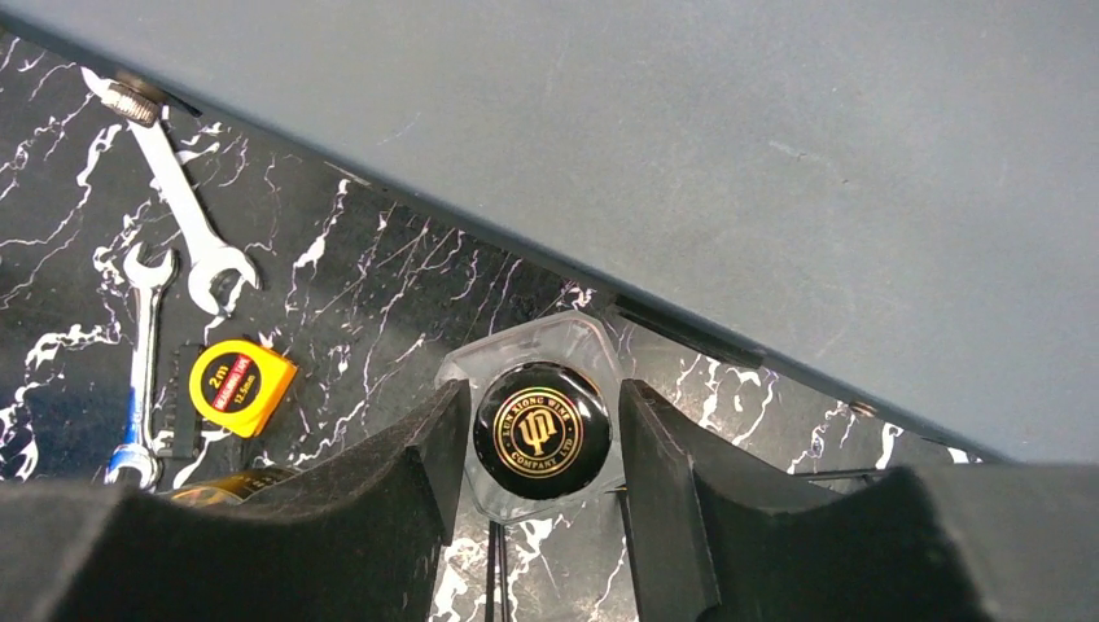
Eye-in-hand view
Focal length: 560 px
[INFO] required jaw opening for the yellow tape measure at <241, 375> (inches): 2
